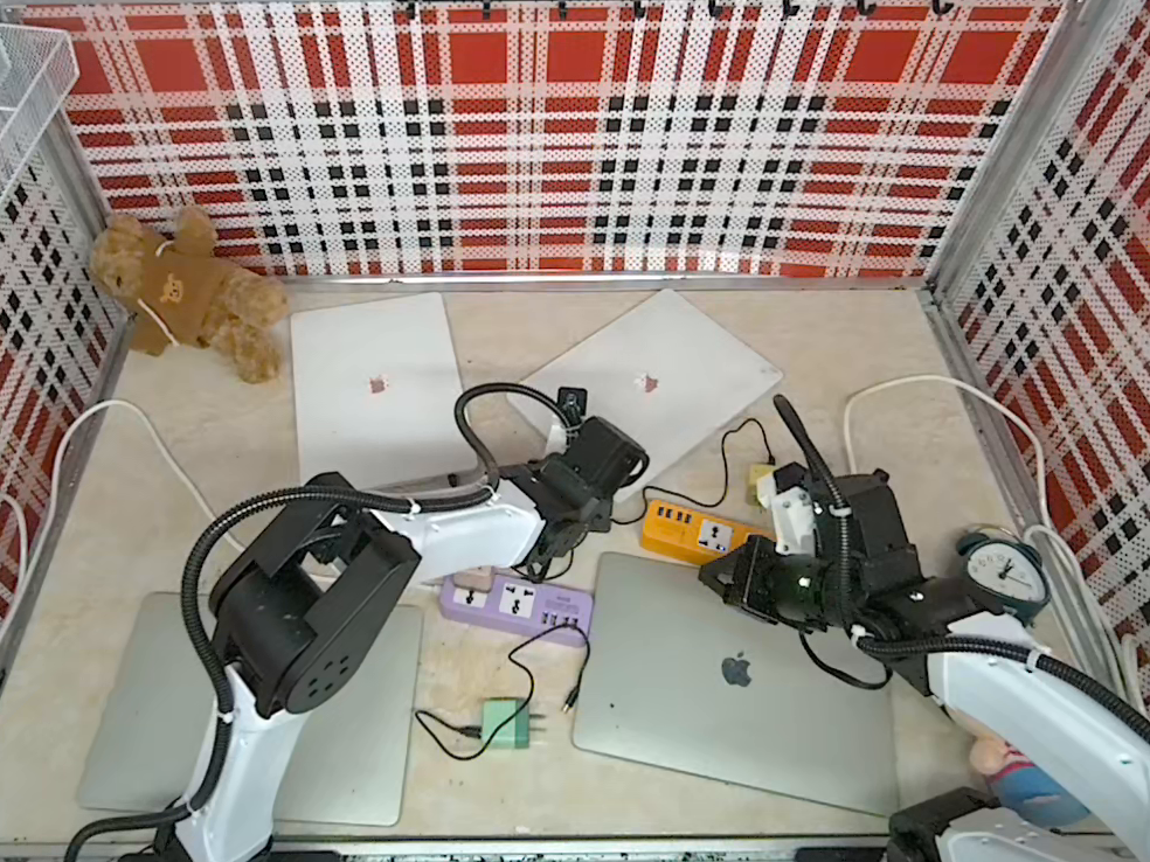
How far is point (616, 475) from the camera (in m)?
0.780
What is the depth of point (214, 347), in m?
1.133
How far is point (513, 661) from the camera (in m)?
0.849
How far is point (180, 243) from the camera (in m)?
1.119
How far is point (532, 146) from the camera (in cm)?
111.9
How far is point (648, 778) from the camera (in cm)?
81.8
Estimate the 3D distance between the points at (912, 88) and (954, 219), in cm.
23.6
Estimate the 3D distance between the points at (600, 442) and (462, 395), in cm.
14.9
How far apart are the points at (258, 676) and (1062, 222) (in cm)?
102.0
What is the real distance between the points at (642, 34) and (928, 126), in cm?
40.2
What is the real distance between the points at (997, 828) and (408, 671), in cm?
52.8
